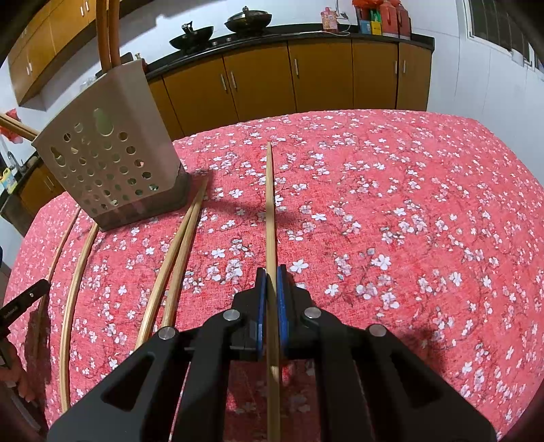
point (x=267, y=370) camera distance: 0.092 m
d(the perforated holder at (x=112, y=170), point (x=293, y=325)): 0.185 m
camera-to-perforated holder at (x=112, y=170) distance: 0.143 m
